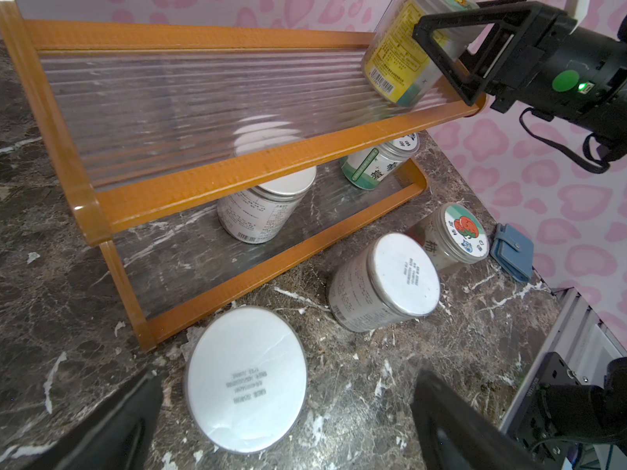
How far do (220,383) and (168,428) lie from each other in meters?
0.11

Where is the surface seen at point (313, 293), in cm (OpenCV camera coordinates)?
(-0.3, 7.1, 34.0)

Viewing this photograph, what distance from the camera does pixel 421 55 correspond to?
0.888 ft

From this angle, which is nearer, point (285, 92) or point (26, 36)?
point (26, 36)

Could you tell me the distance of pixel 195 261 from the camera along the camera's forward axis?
285 millimetres

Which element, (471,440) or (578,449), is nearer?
(471,440)

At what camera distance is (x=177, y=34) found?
19.7 centimetres

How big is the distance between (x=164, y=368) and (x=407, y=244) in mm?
274

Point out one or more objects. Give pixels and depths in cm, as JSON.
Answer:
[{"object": "pictured-lid container", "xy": [397, 61], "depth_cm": 28.0}]

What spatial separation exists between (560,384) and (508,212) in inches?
14.18

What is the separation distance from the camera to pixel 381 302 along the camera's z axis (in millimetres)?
272

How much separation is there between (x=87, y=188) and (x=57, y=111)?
0.134ft

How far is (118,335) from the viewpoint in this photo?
8.92 inches

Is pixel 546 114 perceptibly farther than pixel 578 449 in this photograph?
No

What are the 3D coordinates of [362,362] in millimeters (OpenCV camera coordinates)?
(57, 145, 330)

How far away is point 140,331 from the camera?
8.05 inches

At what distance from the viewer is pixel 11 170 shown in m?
0.24

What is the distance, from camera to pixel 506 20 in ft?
0.67
